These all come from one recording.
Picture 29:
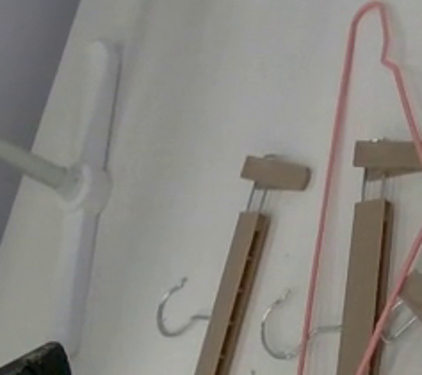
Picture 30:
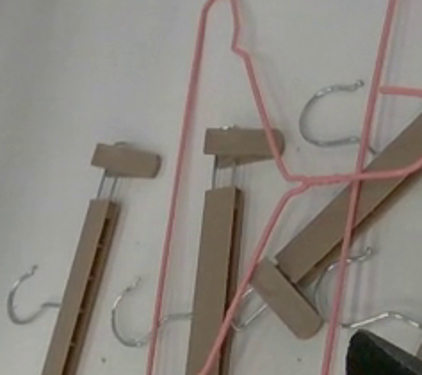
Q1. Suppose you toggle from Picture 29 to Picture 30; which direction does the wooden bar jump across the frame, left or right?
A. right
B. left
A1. B

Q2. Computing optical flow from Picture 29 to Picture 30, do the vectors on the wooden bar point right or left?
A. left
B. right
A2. A

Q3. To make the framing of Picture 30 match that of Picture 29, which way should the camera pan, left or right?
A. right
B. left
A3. B

